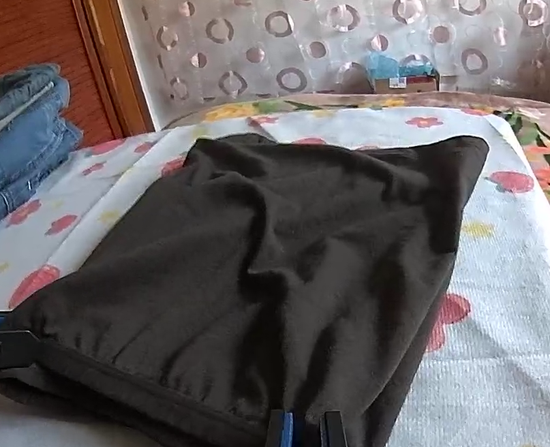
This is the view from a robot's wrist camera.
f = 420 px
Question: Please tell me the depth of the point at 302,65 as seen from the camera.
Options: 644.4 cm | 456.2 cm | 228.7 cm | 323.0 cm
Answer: 228.7 cm

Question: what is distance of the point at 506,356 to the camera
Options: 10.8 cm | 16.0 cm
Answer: 16.0 cm

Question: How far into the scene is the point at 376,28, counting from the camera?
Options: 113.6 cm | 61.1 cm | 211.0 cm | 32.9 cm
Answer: 211.0 cm

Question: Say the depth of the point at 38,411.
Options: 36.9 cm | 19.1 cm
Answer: 19.1 cm

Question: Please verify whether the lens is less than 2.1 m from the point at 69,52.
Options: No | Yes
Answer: Yes

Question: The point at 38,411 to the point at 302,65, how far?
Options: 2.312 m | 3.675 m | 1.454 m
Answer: 2.312 m

